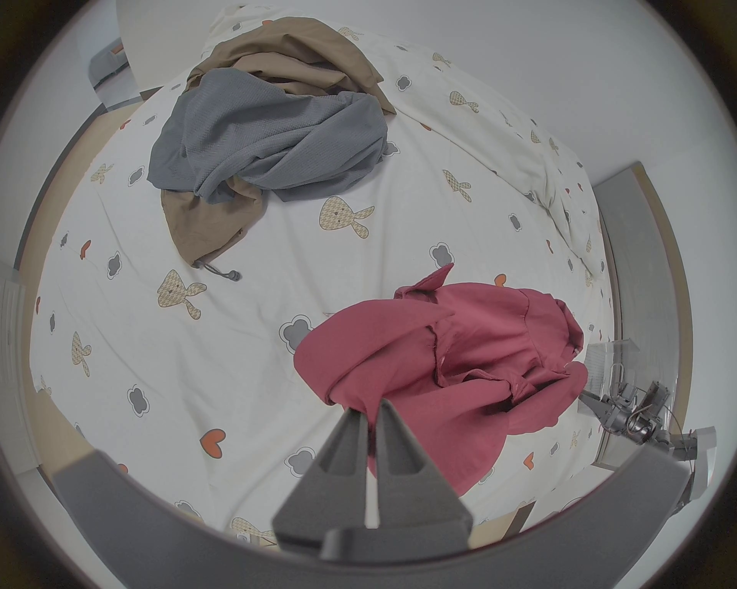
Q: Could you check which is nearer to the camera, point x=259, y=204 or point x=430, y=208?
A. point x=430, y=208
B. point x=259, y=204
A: B.
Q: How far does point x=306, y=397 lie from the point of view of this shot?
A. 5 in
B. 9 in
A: B.
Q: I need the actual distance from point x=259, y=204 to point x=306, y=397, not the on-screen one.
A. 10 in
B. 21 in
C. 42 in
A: A.
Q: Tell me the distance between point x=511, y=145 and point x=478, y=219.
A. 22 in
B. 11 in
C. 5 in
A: B.
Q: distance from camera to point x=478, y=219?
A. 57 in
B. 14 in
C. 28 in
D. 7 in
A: B.
